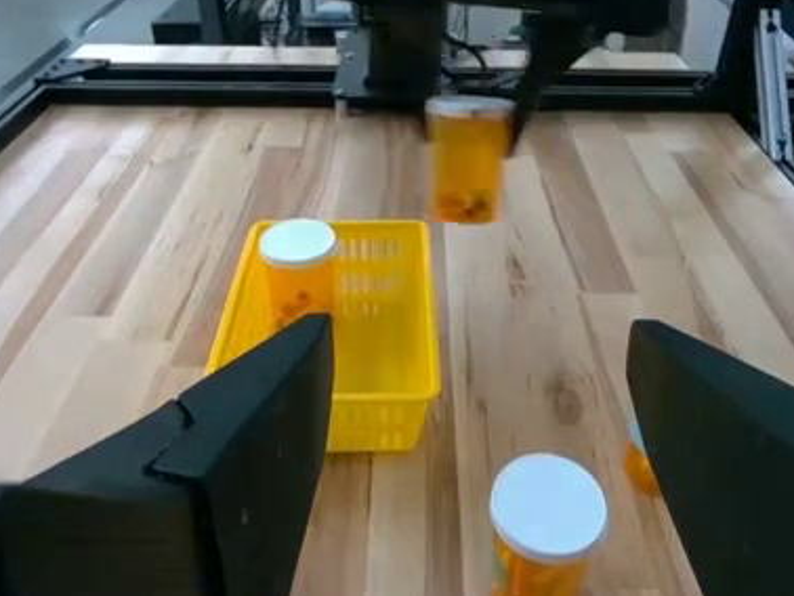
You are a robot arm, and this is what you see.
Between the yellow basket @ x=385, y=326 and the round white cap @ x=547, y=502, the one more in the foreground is the round white cap.
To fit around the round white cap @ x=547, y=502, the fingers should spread 45 mm.
